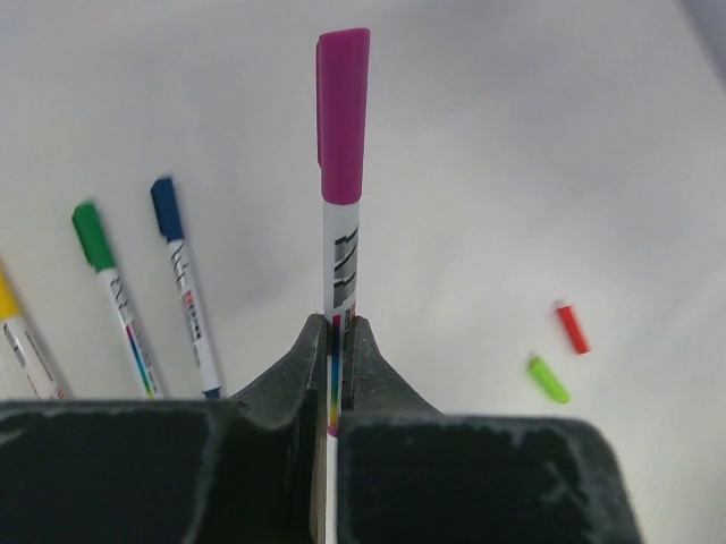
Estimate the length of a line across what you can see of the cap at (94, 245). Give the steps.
Real size ≈ 4.1 cm
Opposite edges: (80, 204), (103, 269)
Size in pixels = sqrt((103 - 80)^2 + (269 - 204)^2) = 69 px
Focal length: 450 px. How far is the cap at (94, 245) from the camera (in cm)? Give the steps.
Distance = focal length * real size / size in pixels = 450 * 4.1 / 69 = 26.7 cm
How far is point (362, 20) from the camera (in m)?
0.356
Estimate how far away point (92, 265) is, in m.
0.254
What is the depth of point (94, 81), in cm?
27.8
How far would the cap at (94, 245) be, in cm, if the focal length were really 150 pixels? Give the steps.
Distance = focal length * real size / size in pixels = 150 * 4.1 / 69 = 8.9 cm
